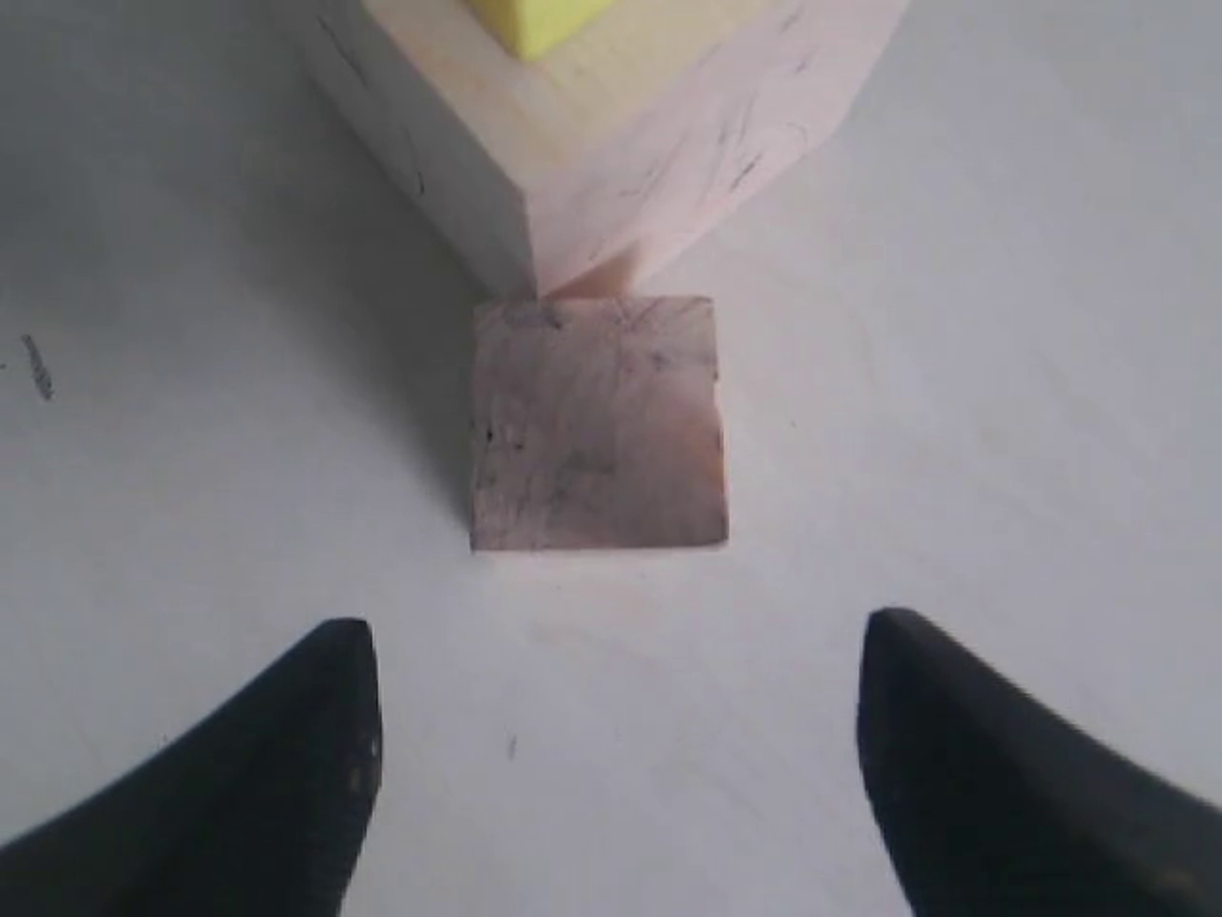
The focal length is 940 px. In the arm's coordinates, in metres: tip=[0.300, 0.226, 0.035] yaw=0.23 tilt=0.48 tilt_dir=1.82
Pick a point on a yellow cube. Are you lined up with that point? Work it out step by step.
Yellow cube: at (527, 27)
Spot straight below the gripper: (612, 640)
Gap right in the image ~ -0.012 m
Gap up in the image ~ 0.074 m
Image right, in the arm's axes = (cos(yaw), sin(yaw)) = (cos(0.23), sin(0.23)) = (0.974, 0.228)
Image up, in the arm's axes = (-sin(yaw), cos(yaw)) = (-0.228, 0.974)
Move = gap right * image right + gap up * image up = -0.012 * (0.974, 0.228) + 0.074 * (-0.228, 0.974) = (-0.029, 0.069) m
Target = tip + move = (0.300, 0.226) + (-0.029, 0.069) = (0.271, 0.295) m
Distance to move = sqrt((-0.029)**2 + 0.069**2) = 0.075 m
Lined up (within 0.02 m)? 0.075 >= 0.02, so no
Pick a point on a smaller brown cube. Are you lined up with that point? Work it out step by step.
Smaller brown cube: at (596, 438)
Spot straight below the gripper: (612, 640)
Gap right in the image ~ -0.003 m
Gap up in the image ~ 0.034 m
Image right, in the arm's axes = (cos(yaw), sin(yaw)) = (cos(0.23), sin(0.23)) = (0.974, 0.228)
Image up, in the arm's axes = (-sin(yaw), cos(yaw)) = (-0.228, 0.974)
Move = gap right * image right + gap up * image up = -0.003 * (0.974, 0.228) + 0.034 * (-0.228, 0.974) = (-0.011, 0.032) m
Target = tip + move = (0.300, 0.226) + (-0.011, 0.032) = (0.289, 0.258) m
Distance to move = sqrt((-0.011)**2 + 0.032**2) = 0.034 m
Lined up (within 0.02 m)? 0.034 >= 0.02, so no
